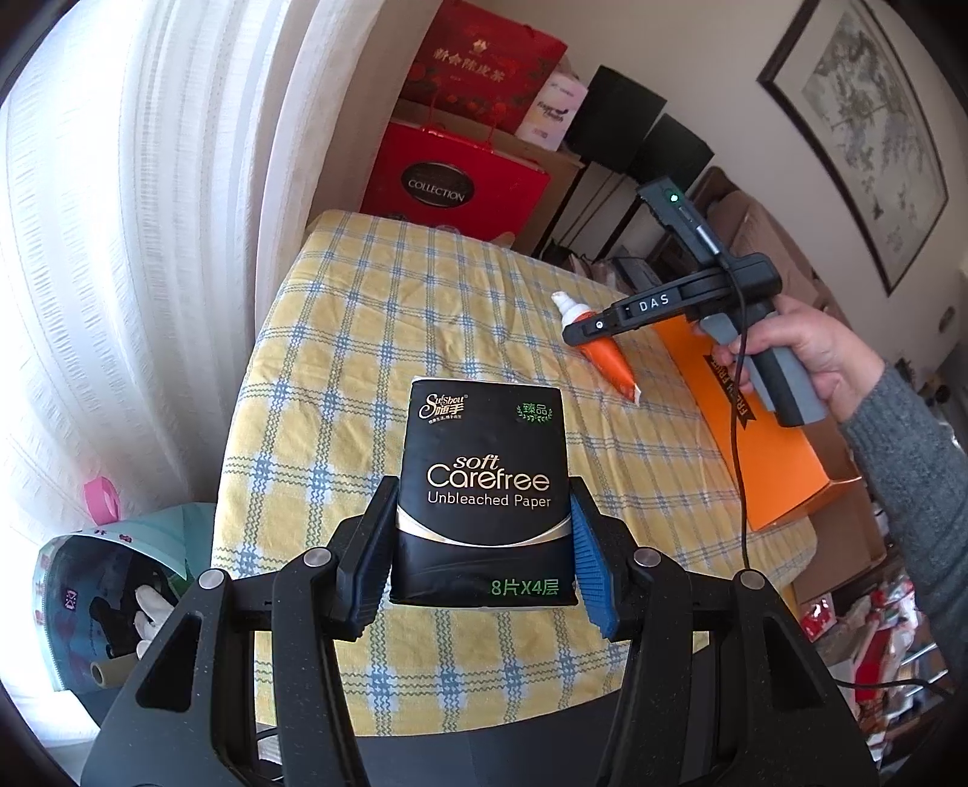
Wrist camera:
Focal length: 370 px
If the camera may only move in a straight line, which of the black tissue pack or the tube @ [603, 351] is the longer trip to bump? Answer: The tube.
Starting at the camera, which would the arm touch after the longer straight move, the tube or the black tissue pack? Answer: The tube.
